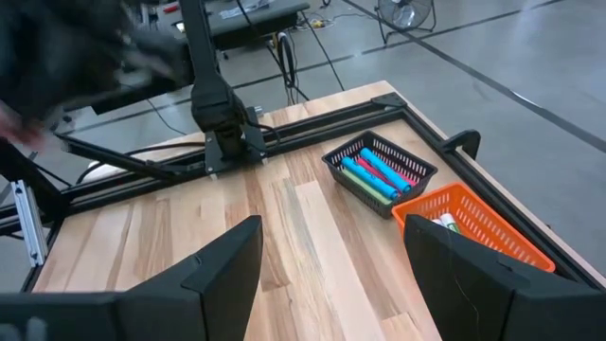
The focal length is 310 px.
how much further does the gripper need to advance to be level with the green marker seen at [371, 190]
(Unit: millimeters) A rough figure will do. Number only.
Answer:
353
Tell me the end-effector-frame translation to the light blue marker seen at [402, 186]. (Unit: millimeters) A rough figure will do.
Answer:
right: 141 / down: 131 / forward: 340
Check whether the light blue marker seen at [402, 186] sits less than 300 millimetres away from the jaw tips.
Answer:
No.
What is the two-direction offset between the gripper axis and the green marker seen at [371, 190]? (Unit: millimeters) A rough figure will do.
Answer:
right: 97 / down: 145
